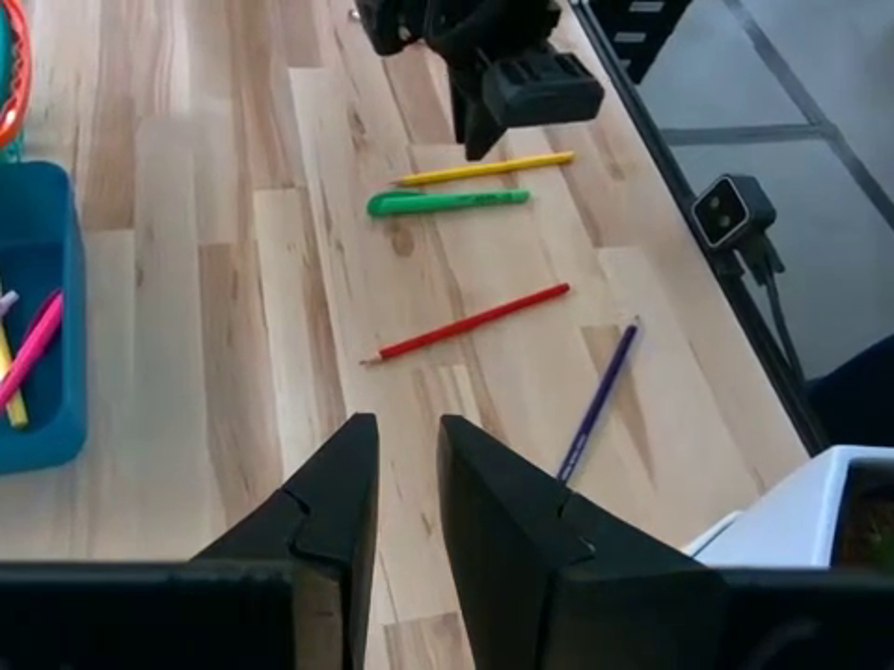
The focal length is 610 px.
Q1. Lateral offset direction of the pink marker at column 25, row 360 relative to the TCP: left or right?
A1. Left, no doubt.

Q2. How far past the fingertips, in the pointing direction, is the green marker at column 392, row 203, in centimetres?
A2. 39.1 cm more.

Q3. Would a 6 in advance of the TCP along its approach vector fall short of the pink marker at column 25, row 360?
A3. Yes

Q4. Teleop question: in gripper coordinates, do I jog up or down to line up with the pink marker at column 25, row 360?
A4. Move the gripper down.

